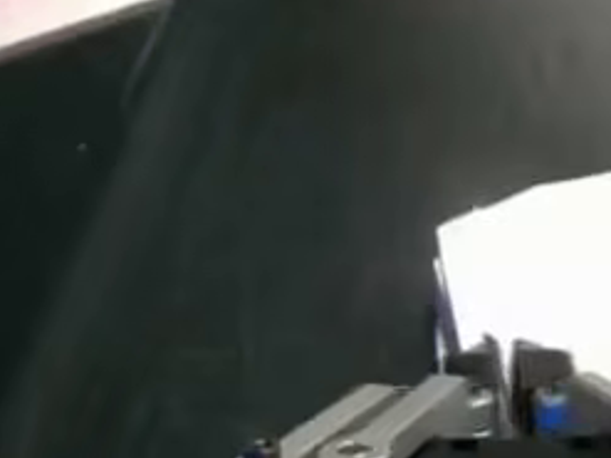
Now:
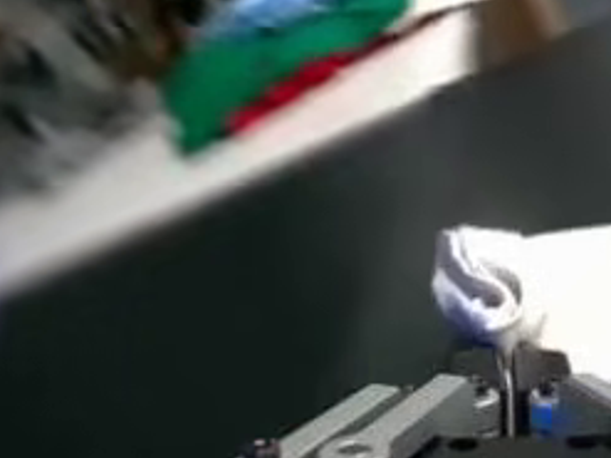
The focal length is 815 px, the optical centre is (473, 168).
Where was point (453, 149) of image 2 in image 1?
[200, 61]
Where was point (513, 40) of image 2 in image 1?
out of view
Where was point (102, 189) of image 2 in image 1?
out of view
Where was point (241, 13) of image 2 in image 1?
out of view
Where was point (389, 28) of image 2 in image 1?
out of view
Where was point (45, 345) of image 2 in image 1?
out of view
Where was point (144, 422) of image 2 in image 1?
out of view
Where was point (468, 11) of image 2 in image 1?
out of view
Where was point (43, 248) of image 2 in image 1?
out of view
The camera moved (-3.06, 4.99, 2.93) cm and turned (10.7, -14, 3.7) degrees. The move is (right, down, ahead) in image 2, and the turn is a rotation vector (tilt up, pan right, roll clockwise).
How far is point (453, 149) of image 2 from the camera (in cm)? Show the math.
In image 1: (200, 61)
Lens distortion: small
Without the rotation = (200, 61) rotated by (-10.7, 14, -3.7) degrees = (409, 227)
Parallax in y = 227 - 149 = 78 px
Pixels from centre = 227 - 168 = 59 px
Depth = (focal length · move down - pixels from centre · move ahead) / parallax = (815 · 4.99 - 59 · 2.93) / 78 = (4066.85 - 172.87) / 78 = 3893.98 / 78 = 49.9 cm
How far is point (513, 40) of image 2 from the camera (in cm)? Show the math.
In image 1: out of view, so can't triangulate
Estimated depth ≈ 110.5 cm
